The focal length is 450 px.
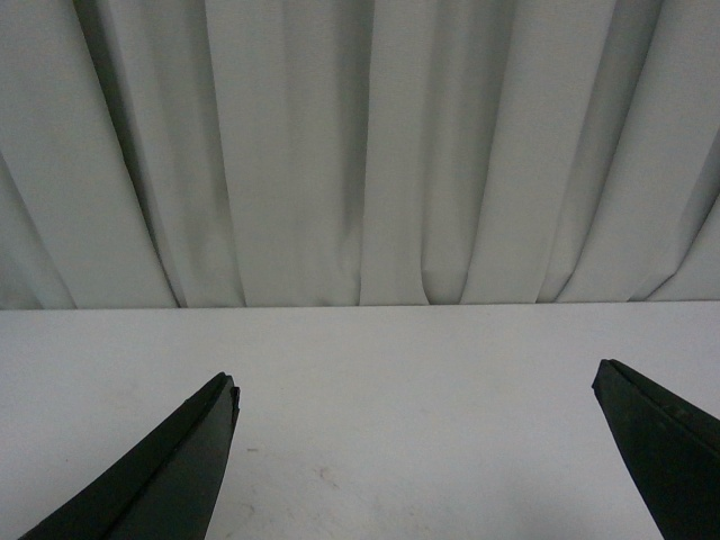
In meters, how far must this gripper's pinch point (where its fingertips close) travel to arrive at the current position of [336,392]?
0.37

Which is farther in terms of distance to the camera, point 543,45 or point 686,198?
point 686,198

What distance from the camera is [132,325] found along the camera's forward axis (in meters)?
0.55

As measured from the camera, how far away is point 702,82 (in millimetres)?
407

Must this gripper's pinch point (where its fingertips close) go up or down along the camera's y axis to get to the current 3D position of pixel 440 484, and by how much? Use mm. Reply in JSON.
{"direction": "down", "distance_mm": 150}

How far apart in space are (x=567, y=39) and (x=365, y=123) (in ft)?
0.63

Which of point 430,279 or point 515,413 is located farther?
point 430,279

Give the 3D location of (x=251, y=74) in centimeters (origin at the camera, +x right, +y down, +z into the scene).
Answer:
(-9.8, -18.0, 39.9)

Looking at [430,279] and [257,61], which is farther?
[430,279]

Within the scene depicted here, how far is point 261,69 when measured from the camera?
39.6cm

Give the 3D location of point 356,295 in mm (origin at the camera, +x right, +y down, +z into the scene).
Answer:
(-5, 25, 571)

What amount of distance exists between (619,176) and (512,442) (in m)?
0.29

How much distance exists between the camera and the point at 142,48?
1.301 feet

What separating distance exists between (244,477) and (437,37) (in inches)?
16.30

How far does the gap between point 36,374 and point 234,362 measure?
0.21 meters

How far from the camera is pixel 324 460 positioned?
388 millimetres

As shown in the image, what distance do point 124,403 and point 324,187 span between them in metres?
0.30

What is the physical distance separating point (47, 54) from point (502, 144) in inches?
16.73

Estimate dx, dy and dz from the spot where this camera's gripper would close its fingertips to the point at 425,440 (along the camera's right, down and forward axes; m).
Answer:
(0.052, 0.128, 0.306)

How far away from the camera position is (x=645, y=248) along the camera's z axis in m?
0.52

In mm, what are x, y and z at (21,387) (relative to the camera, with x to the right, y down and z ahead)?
(-354, 117, 464)

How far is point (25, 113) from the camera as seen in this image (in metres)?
0.42

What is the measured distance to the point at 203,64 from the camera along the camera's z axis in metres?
0.41

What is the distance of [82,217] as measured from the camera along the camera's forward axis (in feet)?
1.61

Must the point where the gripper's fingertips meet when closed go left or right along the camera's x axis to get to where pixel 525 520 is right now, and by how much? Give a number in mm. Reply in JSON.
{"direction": "right", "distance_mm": 119}
